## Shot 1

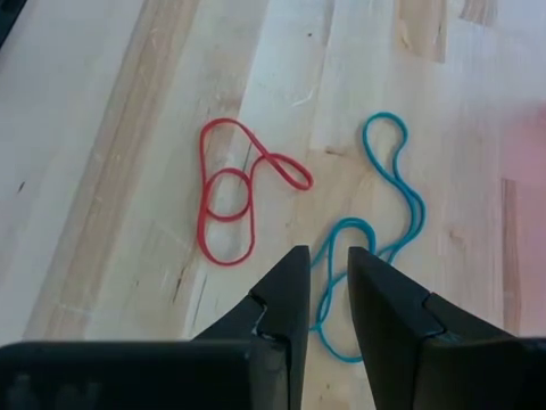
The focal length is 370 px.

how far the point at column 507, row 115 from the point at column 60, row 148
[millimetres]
287 millimetres
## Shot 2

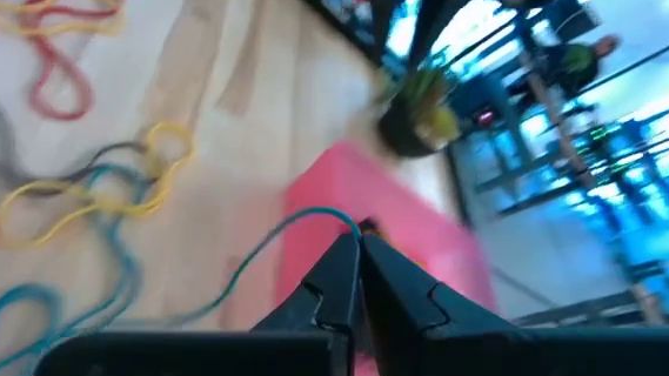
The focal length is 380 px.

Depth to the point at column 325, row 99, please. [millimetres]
472 millimetres
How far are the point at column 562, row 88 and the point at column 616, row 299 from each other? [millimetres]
1863 millimetres
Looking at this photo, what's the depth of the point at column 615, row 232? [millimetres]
3509 millimetres
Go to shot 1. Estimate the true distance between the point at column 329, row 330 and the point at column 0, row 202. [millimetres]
181 millimetres
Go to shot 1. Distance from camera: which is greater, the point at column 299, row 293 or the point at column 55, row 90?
the point at column 55, row 90
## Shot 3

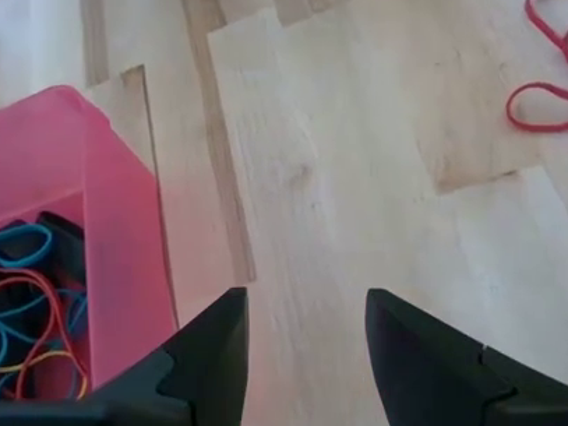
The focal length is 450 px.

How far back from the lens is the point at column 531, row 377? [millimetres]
65 millimetres
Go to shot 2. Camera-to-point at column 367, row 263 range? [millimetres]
93 millimetres
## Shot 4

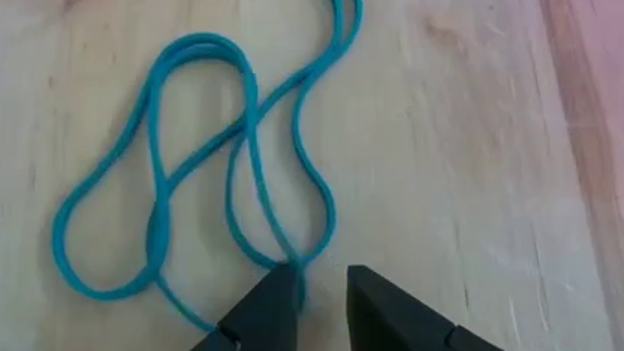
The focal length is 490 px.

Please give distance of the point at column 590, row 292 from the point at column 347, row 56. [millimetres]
86 millimetres
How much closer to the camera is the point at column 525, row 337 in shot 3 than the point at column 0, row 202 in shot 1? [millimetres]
28 millimetres
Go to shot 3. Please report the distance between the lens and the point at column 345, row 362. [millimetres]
186 millimetres
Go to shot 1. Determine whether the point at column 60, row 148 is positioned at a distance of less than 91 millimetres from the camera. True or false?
false
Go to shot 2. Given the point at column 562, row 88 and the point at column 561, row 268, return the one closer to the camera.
the point at column 562, row 88
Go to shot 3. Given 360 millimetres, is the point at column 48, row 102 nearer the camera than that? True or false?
true
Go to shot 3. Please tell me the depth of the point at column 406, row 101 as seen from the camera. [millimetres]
217 millimetres
